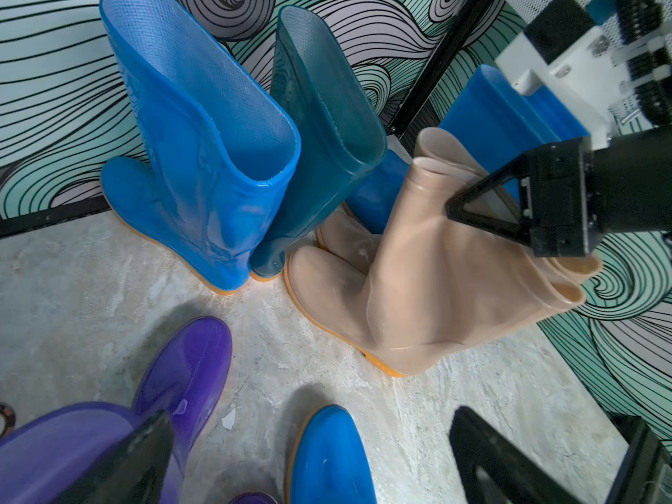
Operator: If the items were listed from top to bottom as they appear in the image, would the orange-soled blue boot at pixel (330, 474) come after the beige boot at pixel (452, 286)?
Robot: yes
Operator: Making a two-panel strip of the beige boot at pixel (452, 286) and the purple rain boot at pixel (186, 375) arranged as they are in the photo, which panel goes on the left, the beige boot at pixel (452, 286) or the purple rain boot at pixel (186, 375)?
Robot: the purple rain boot
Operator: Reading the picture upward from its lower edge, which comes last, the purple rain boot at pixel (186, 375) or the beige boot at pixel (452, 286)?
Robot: the beige boot
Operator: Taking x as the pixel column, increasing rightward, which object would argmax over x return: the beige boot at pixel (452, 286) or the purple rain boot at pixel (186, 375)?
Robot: the beige boot
